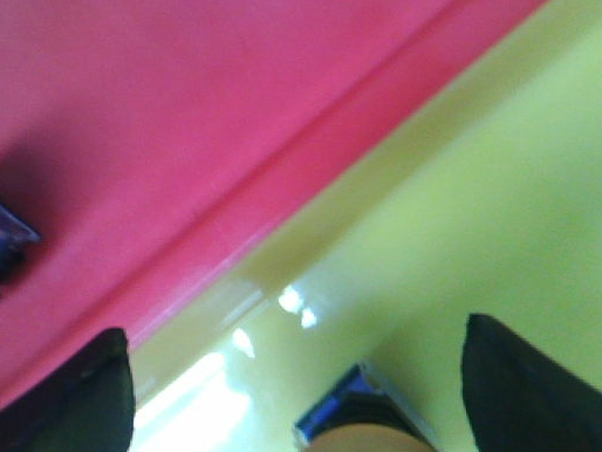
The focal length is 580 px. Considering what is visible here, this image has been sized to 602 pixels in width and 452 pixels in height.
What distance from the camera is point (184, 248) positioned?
0.17 m

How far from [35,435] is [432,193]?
0.14m

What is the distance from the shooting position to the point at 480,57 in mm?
178

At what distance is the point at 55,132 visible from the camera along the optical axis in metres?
0.20

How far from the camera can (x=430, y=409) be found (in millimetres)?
182

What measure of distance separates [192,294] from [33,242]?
2.81 inches

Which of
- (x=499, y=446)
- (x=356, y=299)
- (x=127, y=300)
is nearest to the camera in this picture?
(x=499, y=446)

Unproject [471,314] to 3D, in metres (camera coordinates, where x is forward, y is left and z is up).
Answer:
(0.178, -0.052, -0.027)

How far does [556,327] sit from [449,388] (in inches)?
1.47

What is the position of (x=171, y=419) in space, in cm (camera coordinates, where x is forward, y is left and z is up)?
(19.1, 4.2, -6.3)

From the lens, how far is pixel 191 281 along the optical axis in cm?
16.5

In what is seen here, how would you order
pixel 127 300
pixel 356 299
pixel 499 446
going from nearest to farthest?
pixel 499 446
pixel 127 300
pixel 356 299

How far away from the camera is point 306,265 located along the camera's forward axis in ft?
0.61

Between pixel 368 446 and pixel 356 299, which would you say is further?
pixel 356 299

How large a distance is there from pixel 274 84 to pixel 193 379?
0.10 m

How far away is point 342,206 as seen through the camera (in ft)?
0.58

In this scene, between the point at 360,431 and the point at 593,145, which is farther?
the point at 593,145

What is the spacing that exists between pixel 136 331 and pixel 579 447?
0.403ft

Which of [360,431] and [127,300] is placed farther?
[127,300]

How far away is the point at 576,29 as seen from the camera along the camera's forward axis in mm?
179

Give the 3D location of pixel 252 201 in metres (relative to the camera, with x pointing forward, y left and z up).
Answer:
(0.178, 0.015, 0.007)

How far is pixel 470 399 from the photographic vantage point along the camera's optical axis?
115 millimetres
